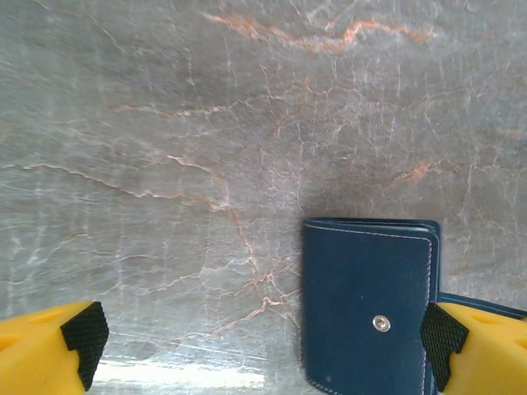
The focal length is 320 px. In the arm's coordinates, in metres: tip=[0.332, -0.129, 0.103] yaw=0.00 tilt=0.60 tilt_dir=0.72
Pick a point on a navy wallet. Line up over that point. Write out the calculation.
Navy wallet: pixel (370, 271)
Where the gripper would land: (187, 253)
Gap right in the picture ≈ 0.088 m
Gap up in the picture ≈ -0.010 m
Picture right, in the arm's axes = (cos(yaw), sin(yaw)) = (cos(0.00), sin(0.00)) = (1.000, 0.000)
Picture up, in the arm's axes = (-sin(yaw), cos(yaw)) = (0.000, 1.000)
Move = gap right · picture right + gap up · picture up = 0.088 · (1.000, 0.000) + (-0.010) · (0.000, 1.000) = (0.088, -0.010) m
Target = tip + move = (0.332, -0.129) + (0.088, -0.010) = (0.420, -0.139) m
Distance to move = √(0.088² + (-0.010)²) = 0.089 m
Already lined up (within 0.02 m)? 0.089 ≥ 0.02, so no
